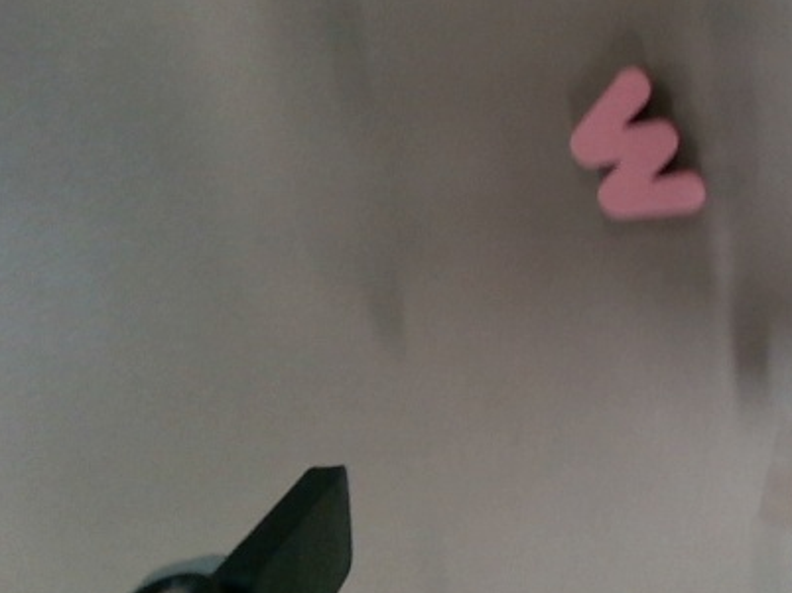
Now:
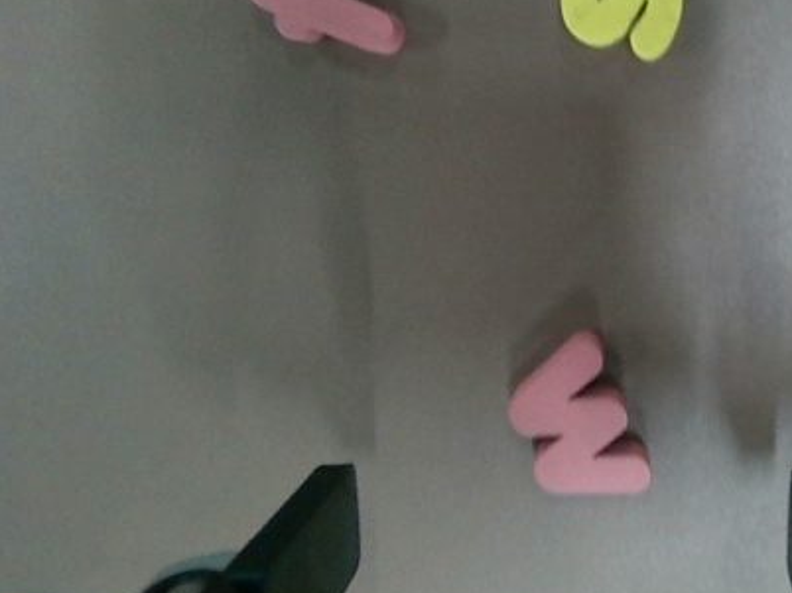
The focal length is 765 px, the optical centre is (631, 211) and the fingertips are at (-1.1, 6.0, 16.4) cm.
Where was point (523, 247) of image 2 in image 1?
out of view
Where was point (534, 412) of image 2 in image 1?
[594, 143]
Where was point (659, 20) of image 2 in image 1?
out of view
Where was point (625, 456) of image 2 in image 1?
[680, 174]
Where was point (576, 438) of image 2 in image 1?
[633, 163]
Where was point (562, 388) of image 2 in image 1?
[617, 117]
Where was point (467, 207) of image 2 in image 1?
out of view
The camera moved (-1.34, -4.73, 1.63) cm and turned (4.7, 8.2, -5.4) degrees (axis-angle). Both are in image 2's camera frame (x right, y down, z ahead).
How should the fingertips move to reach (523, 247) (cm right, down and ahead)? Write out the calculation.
Same point in image 1: out of view, so can't triangulate
Depth by eye ≈ 16.9 cm
Right of the camera = (x - centre x) · depth / focal length = (523 - 631) · 16.9 / 765 = -2.4 cm
Down from the camera = (y - centre y) · depth / focal length = (247 - 211) · 16.9 / 765 = 0.8 cm
From the fingertips = (right, down, depth) - fingertips = (-2.4, 0.8, 16.9) - (-1.1, 6.0, 16.4) = (-1.3, -5.2, 0.5) cm
Would the fingertips close on that exact spot? no
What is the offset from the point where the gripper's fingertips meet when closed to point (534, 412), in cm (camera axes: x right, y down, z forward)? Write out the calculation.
Same point in image 1: (594, 143)
Lens distortion: small
Corrected for the turn = (594, 143) rotated by (-4.7, -8.2, 5.4) degrees = (487, 197)
Parallax in y = 197 - 412 = -215 px
Pixels from centre = 197 - 211 = -14 px
Depth = (focal length · move down - pixels from centre · move ahead) / parallax = (765 · (-4.73) - (-14) · 1.63) / (-215) = (-3618.45 - (-22.82)) / (-215) = -3595.63 / (-215) = 16.7 cm
Right of the camera = (x - centre x) · depth / focal length = (534 - 631) · 16.7 / 765 = -2.1 cm
Down from the camera = (y - centre y) · depth / focal length = (412 - 211) · 16.7 / 765 = 4.4 cm
From the fingertips = (right, down, depth) - fingertips = (-2.1, 4.4, 16.7) - (-1.1, 6.0, 16.4) = (-1.0, -1.6, 0.3) cm
Would the fingertips close on that exact spot? maybe
